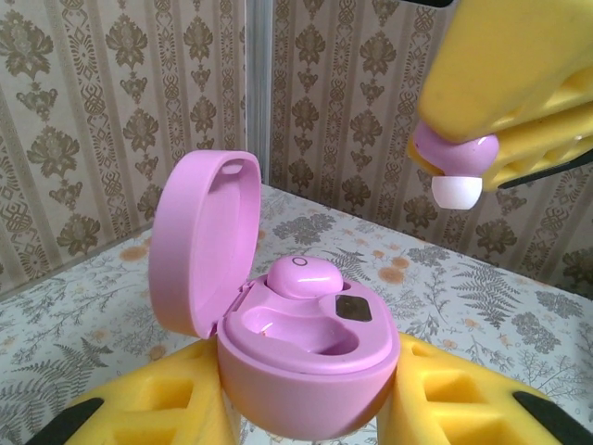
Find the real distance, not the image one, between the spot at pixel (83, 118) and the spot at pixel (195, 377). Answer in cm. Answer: 56.8 cm
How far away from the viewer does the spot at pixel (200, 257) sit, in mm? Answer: 84 mm
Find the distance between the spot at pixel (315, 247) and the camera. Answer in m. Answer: 0.623 m
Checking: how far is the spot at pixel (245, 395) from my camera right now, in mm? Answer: 67 mm
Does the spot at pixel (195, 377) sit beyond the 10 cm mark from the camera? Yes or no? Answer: no
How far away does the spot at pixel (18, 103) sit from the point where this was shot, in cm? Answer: 45.0 cm
